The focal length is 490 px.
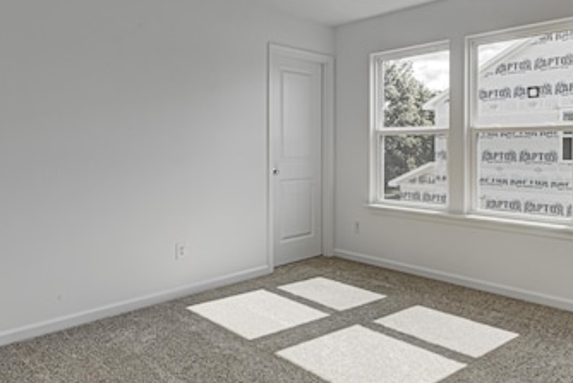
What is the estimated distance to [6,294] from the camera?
10.5 ft

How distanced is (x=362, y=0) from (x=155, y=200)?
2.30 meters

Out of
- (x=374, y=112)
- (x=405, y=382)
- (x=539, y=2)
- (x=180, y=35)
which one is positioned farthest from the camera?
(x=374, y=112)

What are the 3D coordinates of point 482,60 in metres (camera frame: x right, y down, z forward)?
(1.60, -1.06, 3.72)

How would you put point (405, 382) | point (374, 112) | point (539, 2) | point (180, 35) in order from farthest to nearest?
1. point (374, 112)
2. point (180, 35)
3. point (539, 2)
4. point (405, 382)

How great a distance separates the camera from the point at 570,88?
317 centimetres

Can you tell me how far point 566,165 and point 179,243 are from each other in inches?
115

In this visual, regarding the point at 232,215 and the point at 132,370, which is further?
the point at 232,215

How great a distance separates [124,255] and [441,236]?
2451mm

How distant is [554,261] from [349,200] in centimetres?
211

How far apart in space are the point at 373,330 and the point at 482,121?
6.23 ft

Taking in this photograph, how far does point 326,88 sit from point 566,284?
2.85 metres

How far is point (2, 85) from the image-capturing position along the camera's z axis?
3.08 m

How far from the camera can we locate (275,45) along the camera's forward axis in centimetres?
440

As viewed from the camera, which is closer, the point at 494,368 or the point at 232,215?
the point at 494,368

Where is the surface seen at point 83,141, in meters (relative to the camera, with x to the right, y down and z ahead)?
(-1.29, -0.34, 3.40)

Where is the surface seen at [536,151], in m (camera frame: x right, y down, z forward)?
(1.87, -0.29, 3.42)

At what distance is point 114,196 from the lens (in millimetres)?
3579

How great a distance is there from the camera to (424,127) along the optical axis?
13.9ft

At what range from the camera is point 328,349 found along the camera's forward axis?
2.89m

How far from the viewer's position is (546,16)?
3.18 metres

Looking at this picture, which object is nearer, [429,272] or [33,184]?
[33,184]

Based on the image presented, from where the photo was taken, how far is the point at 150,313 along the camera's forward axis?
11.9ft
